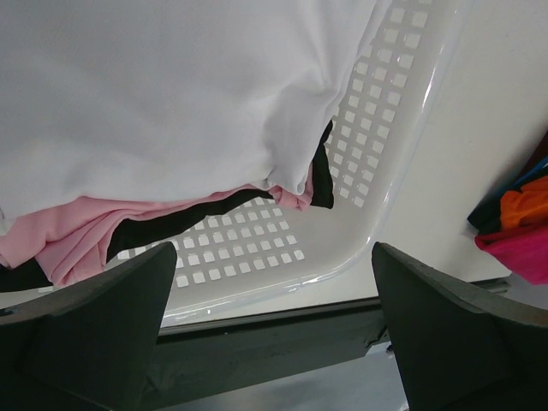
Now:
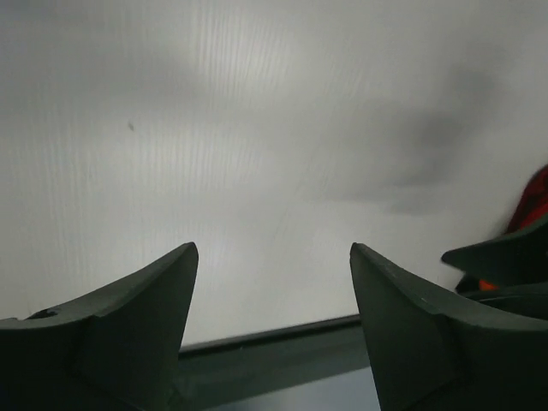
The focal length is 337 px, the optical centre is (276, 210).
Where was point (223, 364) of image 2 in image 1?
[206, 351]
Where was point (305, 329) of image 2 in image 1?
[297, 313]
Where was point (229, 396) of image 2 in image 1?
[208, 390]
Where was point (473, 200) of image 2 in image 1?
[475, 180]
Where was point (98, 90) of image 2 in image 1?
out of view
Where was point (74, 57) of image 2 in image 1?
out of view
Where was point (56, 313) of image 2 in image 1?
on the gripper
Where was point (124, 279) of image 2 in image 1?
on the gripper
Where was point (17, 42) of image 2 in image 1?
out of view
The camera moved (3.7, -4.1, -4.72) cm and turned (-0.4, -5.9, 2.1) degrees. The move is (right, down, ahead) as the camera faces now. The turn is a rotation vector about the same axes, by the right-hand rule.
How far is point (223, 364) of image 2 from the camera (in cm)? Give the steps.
Same point in image 1: (206, 351)
Lens distortion: small
With the camera's turn undone = (206, 351) rotated by (0.4, 5.9, -2.1) degrees = (247, 348)
Disparity in x = 247 - 223 = 24 px
Pixels from centre = 247 - 276 = -29 px
Depth = (focal length * move right - pixels from centre * move ahead) / disparity = (337 * 3.7 - (-29) * (-4.72)) / 24 = (1246.9 - 136.88) / 24 = 1110.02 / 24 = 46.3 cm
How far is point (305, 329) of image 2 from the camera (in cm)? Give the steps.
Same point in image 1: (297, 313)
Lens distortion: small
With the camera's turn undone = (297, 313) rotated by (0.4, 5.9, -2.1) degrees = (336, 310)
Disparity in x = 336 - 305 = 31 px
Pixels from centre = 336 - 276 = 60 px
Depth = (focal length * move right - pixels from centre * move ahead) / disparity = (337 * 3.7 - 60 * (-4.72)) / 31 = (1246.9 - (-283.2)) / 31 = 1530.1 / 31 = 49.4 cm
